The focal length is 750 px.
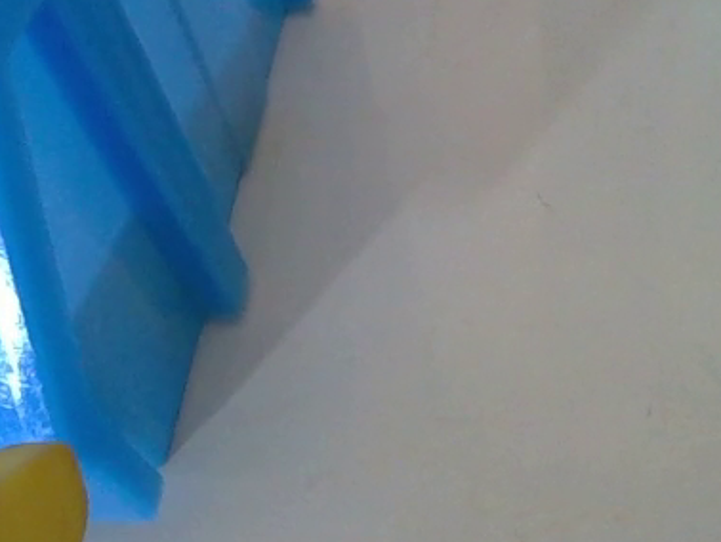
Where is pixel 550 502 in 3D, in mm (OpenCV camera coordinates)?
(41, 49, 160)

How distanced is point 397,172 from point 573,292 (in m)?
0.067

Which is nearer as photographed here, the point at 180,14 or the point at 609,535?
the point at 609,535

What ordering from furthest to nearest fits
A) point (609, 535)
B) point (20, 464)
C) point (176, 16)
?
point (176, 16)
point (609, 535)
point (20, 464)

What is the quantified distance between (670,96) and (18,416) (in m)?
0.194

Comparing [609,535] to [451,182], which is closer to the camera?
[609,535]

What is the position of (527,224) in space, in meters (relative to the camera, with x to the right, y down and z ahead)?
(0.046, -0.013, 0.204)

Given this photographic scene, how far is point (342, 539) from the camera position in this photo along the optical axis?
165 millimetres

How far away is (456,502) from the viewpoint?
0.164 m

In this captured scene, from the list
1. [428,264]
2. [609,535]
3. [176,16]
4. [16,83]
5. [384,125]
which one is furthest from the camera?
[384,125]

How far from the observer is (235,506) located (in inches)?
6.88

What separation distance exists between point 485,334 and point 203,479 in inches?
2.92

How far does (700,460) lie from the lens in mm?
158

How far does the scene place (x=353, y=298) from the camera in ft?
0.660

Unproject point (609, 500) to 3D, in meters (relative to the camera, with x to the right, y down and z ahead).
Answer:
(0.053, 0.049, 0.157)

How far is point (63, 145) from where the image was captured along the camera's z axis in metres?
0.139

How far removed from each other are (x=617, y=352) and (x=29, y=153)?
131 millimetres

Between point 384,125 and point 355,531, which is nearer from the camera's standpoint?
point 355,531

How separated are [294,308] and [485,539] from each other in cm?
7.8

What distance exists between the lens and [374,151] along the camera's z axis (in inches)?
9.14

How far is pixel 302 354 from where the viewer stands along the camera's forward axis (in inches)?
7.66

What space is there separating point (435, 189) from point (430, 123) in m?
0.029

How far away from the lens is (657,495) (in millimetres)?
156
